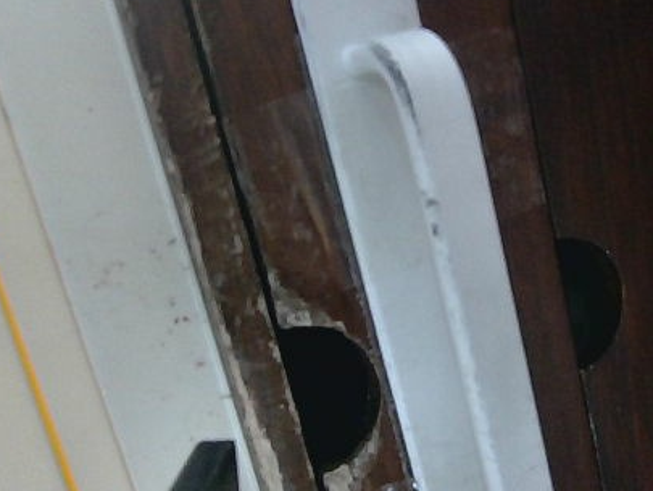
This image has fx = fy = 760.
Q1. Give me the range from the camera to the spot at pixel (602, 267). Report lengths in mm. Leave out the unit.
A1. 207

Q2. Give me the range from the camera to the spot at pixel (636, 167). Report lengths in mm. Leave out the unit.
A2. 206

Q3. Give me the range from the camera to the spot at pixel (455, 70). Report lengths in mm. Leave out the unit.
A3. 151

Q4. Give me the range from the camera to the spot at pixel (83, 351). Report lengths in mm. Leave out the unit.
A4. 174

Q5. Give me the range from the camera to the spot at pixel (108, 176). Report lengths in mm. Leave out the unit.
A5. 172

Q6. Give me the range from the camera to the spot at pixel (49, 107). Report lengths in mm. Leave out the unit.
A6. 167

